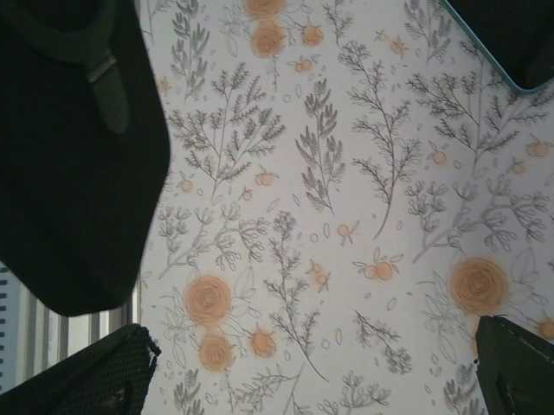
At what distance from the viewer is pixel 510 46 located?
25.3cm

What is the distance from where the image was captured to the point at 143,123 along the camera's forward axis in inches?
4.08

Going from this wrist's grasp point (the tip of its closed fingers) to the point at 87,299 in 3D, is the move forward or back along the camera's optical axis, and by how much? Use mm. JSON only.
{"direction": "back", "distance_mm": 18}

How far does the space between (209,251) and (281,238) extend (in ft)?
0.199

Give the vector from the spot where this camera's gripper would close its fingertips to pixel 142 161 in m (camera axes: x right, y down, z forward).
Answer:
(-0.046, -0.047, 0.007)

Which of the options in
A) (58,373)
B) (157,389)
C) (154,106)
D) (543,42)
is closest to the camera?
(58,373)

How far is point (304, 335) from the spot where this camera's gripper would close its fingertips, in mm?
191

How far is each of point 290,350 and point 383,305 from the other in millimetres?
77

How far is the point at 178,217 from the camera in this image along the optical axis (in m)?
0.317

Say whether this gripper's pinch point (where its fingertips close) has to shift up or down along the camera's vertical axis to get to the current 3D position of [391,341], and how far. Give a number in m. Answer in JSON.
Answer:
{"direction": "down", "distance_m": 0.061}

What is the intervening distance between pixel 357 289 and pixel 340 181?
0.268 ft

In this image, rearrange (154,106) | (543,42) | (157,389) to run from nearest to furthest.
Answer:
(154,106) < (543,42) < (157,389)

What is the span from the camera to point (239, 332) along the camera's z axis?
28.9 centimetres

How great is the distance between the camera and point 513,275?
0.241 metres

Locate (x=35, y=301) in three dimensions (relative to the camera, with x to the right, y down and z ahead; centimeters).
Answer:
(-20.7, 8.1, 33.8)

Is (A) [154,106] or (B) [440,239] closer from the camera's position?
(A) [154,106]

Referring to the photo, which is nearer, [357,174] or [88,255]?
[88,255]

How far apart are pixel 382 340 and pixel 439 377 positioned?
4.5 cm

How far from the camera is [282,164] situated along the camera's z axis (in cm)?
29.8

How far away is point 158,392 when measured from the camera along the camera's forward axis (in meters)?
0.301

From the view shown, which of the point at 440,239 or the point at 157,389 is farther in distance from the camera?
the point at 157,389

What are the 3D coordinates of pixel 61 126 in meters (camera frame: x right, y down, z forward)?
(-0.039, -0.015, 0.070)

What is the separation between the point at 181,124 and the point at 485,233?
25.8 cm

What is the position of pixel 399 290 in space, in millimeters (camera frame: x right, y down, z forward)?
(89, 60, 261)

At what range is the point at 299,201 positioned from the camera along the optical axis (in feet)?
0.953

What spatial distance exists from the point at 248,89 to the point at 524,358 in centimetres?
28.8

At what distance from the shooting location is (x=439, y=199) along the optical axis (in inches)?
10.30
